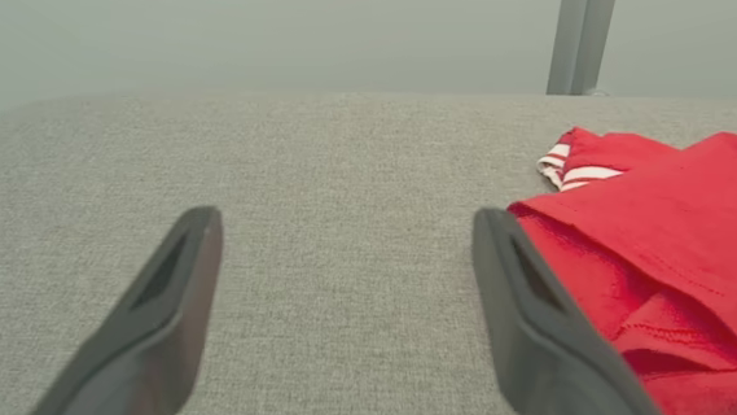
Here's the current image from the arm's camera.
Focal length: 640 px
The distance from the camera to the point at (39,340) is 27.0 centimetres.
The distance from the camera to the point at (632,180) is 29.9 centimetres.
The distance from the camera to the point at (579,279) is 25.7 centimetres.
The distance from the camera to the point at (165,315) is 7.9 centimetres.
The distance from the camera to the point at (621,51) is 82.6 centimetres.
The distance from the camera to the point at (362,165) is 38.9 centimetres.
